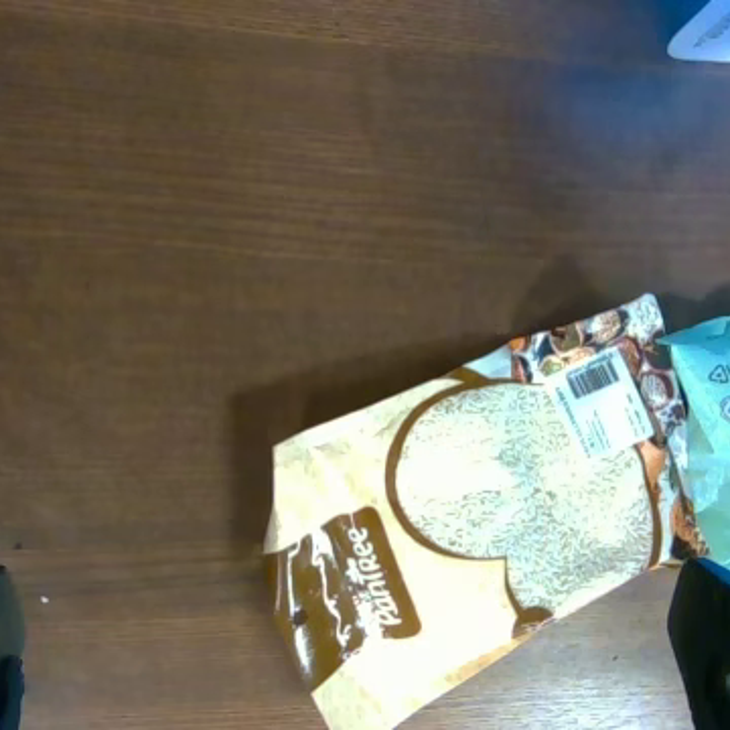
Quick check: fingertips to the brown pouch at (489, 505), along the approach axis, how far, in centimetres? Just the number. -> 19.3
By how much, and which way, is the brown pouch at (489, 505) off to the side of the gripper, in centimetres? -> 6.9 right
